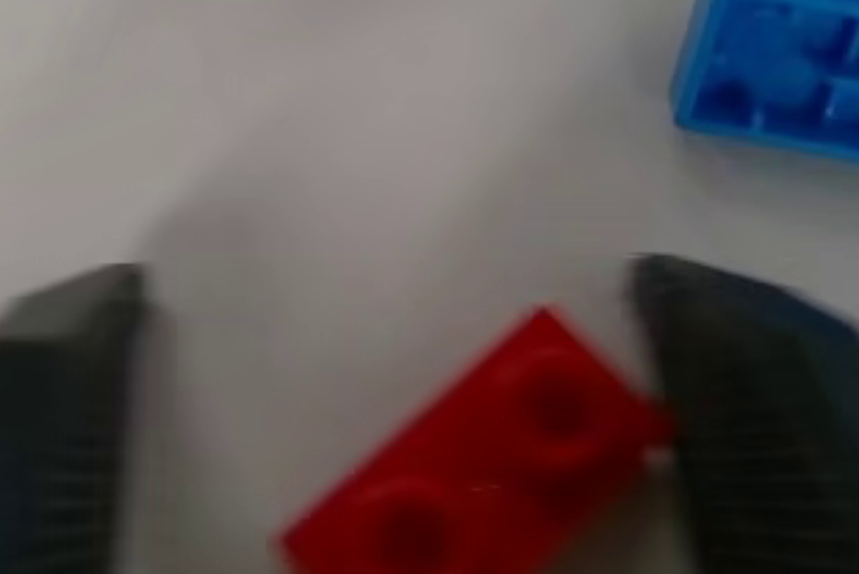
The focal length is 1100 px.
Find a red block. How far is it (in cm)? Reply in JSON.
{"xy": [472, 497], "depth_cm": 9.0}
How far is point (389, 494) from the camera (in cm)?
8.8
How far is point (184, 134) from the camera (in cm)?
11.5
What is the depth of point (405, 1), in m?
0.12
